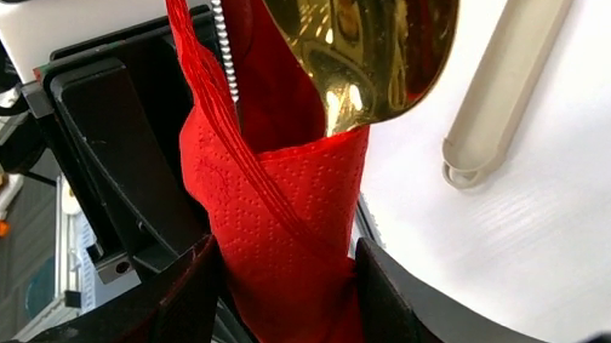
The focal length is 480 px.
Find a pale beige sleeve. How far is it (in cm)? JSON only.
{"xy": [507, 75], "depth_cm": 41.3}
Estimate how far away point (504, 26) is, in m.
0.424
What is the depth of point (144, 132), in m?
0.150
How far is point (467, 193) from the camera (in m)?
0.410
